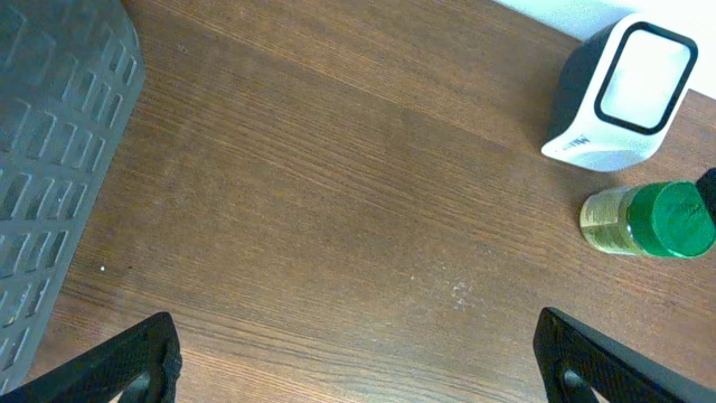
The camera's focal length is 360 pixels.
Q1. How far should I advance the hand so its fingertips are level with the green lid at (672, 227)? In cm, please.
A1. roughly 18.8 centimetres

Q2. Is the green lid at (672, 227) positioned to the left or right of the gripper in this frame?
A2. right

